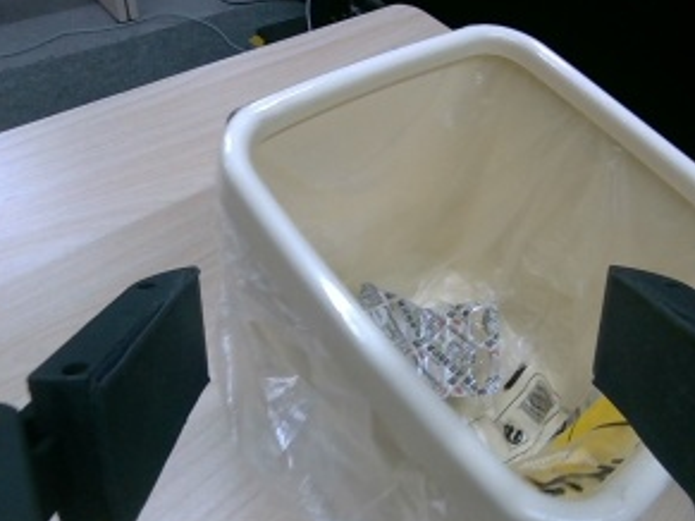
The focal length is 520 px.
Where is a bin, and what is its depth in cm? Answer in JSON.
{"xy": [445, 173], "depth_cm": 27.5}
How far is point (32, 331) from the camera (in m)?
0.271
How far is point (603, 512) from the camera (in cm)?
11.7
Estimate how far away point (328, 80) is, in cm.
18.8
